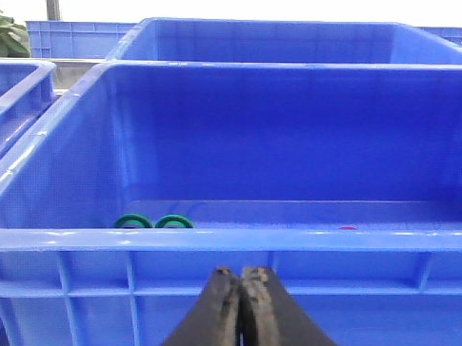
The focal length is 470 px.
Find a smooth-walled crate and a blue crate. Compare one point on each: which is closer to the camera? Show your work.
Smooth-walled crate: at (281, 157), depth ≈ 52.0 cm
Blue crate: at (192, 40), depth ≈ 77.1 cm
Compare the depths: 52.0 < 77.1
Closer to the camera: smooth-walled crate
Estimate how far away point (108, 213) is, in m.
0.45
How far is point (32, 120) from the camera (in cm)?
38.3
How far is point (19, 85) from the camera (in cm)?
39.7
